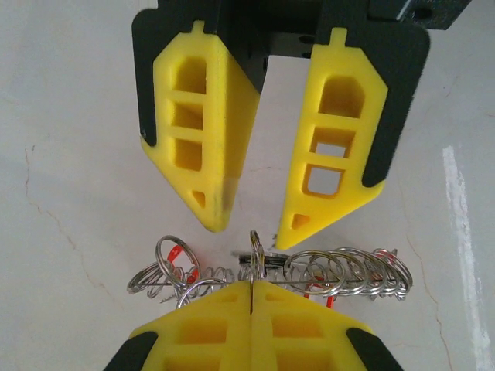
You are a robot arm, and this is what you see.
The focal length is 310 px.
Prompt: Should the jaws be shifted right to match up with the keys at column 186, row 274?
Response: no

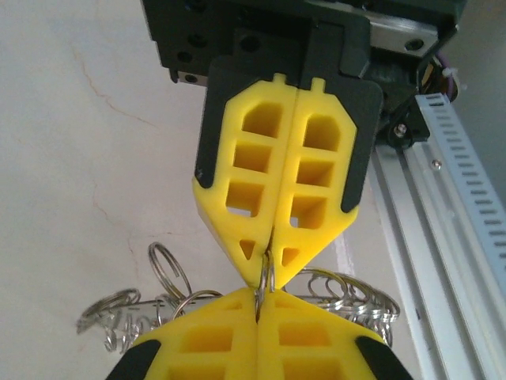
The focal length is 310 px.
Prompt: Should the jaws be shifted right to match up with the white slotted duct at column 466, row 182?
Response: yes

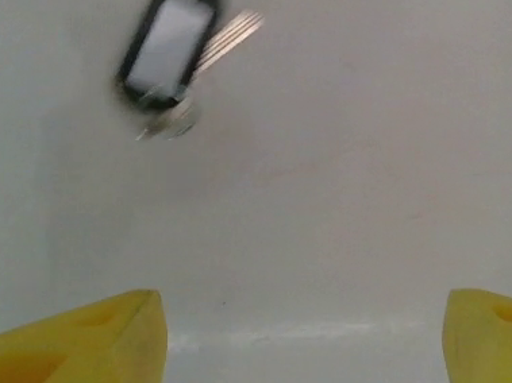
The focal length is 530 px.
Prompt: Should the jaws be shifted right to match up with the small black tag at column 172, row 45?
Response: no

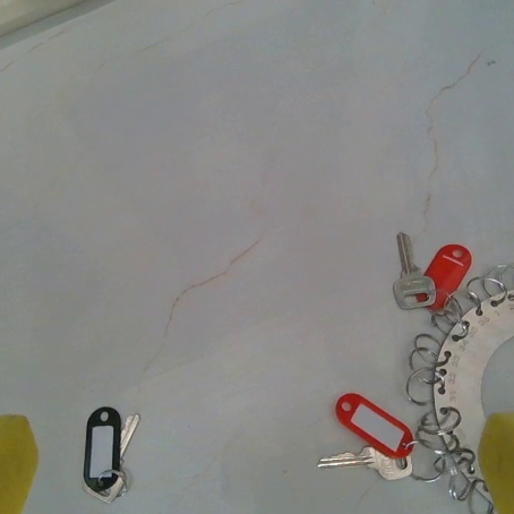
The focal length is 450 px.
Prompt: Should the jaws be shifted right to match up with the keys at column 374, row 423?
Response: yes

